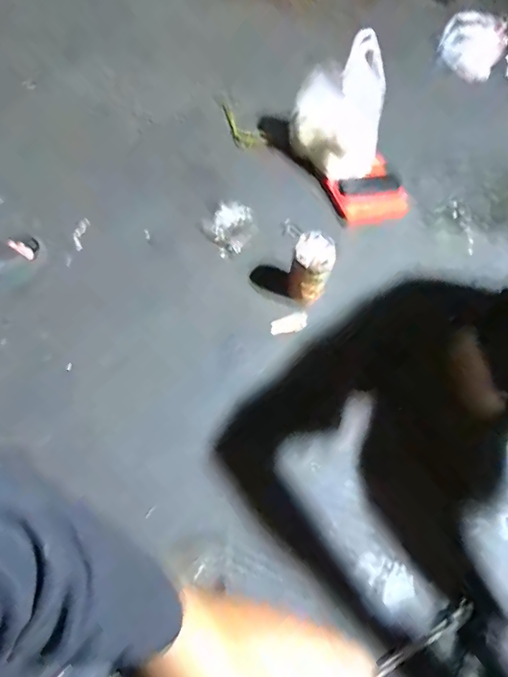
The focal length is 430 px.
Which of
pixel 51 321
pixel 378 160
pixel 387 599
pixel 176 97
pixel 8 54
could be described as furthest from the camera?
pixel 176 97

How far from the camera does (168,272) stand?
3.242 feet

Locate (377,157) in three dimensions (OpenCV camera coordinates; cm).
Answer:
(31.0, -45.6, 108.4)

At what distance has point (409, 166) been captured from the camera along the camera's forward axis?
3.767ft

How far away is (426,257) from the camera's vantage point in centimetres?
104.0

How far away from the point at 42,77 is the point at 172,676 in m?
1.592

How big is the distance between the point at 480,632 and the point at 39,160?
1732 millimetres

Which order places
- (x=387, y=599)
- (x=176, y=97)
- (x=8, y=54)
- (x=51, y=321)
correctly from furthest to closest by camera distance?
(x=176, y=97) → (x=8, y=54) → (x=51, y=321) → (x=387, y=599)

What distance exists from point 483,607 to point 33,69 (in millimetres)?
1767

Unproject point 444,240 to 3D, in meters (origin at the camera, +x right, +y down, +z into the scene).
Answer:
(0.473, -0.243, 1.068)

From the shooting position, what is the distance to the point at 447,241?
1.070m

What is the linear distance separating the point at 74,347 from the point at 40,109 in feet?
3.149

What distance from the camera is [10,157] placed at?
141.9 cm

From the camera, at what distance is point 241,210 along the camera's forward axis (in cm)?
105.1

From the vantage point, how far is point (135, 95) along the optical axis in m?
1.508

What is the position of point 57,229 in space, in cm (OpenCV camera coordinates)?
(-45.0, -24.9, 98.8)

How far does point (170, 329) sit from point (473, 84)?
49.14 inches

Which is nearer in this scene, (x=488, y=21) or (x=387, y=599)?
(x=387, y=599)

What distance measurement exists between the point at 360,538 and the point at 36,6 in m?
1.600

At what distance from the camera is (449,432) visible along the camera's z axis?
868mm

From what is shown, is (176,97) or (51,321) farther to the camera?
(176,97)

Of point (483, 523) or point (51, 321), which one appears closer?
point (483, 523)

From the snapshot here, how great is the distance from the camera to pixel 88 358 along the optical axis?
89.4 centimetres
